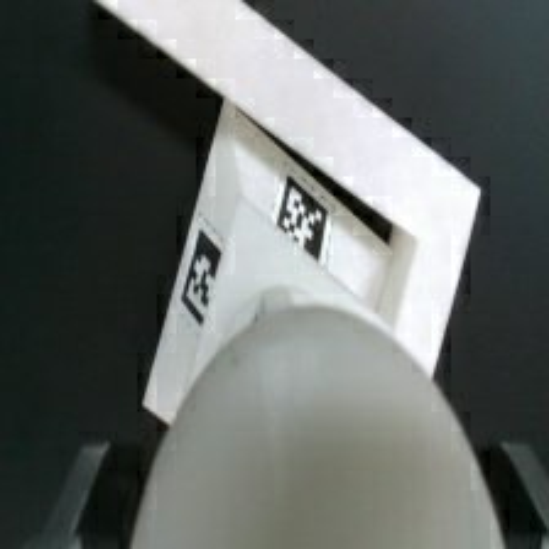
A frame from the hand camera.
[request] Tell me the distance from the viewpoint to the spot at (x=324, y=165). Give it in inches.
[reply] 6.1 inches
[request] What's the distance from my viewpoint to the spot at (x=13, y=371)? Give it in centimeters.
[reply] 18.4 centimeters
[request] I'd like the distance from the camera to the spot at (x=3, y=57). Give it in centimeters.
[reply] 17.1 centimeters
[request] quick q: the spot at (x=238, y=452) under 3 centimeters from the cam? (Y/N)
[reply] N
